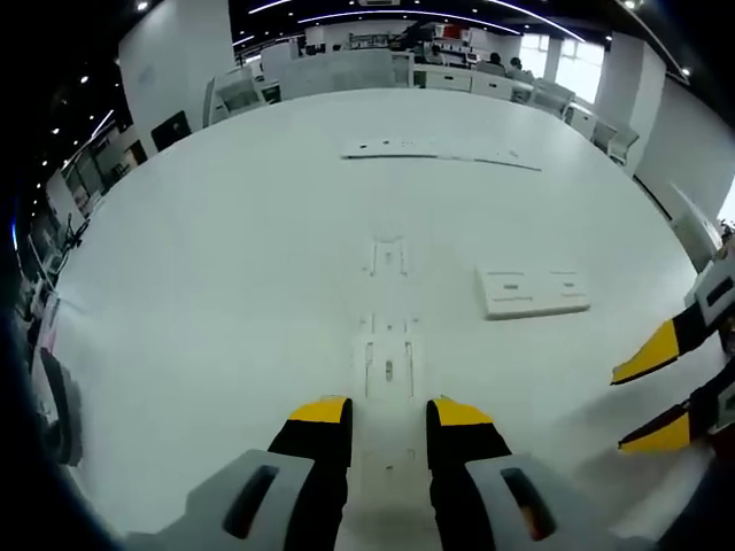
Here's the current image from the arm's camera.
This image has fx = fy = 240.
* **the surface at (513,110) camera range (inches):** 21.4
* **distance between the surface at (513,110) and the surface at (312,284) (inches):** 32.0
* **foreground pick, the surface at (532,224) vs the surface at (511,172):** surface at (532,224)
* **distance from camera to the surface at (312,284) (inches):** 6.9
